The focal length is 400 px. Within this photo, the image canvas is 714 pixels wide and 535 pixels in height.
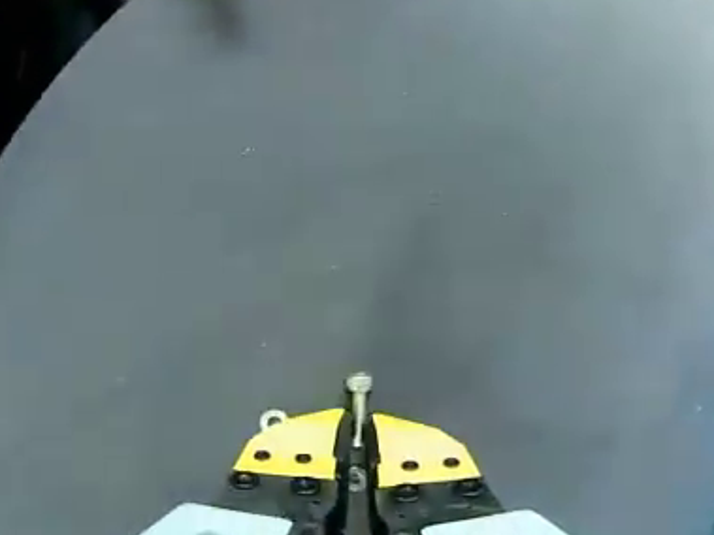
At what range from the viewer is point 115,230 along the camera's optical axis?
0.134 meters

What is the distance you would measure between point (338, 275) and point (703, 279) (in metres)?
0.168

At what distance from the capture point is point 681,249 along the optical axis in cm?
13.7

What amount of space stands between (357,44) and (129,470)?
7.67 inches

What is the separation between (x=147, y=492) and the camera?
117 mm

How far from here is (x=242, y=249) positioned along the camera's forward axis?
134 mm

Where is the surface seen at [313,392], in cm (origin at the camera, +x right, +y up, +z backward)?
(-1.4, -4.1, -12.6)

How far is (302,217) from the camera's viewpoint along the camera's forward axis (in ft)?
0.447

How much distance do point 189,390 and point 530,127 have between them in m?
0.163

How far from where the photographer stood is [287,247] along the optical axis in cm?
13.4

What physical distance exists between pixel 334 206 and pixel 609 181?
11.5cm

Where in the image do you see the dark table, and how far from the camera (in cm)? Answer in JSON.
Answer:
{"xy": [362, 119], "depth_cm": 14.3}

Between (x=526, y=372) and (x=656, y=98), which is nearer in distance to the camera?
(x=526, y=372)

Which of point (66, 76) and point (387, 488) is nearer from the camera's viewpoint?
point (387, 488)

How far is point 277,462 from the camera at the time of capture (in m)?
0.080

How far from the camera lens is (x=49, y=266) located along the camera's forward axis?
131 mm

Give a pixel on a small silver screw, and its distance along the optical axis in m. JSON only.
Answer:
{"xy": [357, 394], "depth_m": 0.121}

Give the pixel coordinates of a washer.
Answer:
(274, 421)

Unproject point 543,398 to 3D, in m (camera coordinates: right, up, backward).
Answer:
(0.066, -0.048, -0.126)

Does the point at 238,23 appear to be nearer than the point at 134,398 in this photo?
No
